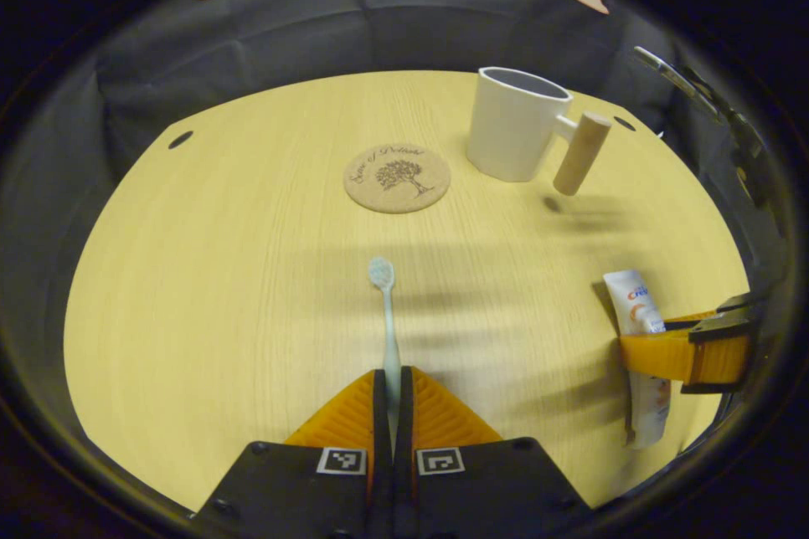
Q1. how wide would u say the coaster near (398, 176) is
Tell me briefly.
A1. About 100 mm, judging by the image.

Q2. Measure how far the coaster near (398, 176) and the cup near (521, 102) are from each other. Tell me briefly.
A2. Estimated: 135 mm.

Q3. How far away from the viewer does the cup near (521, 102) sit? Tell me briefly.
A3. 154 mm, roughly.

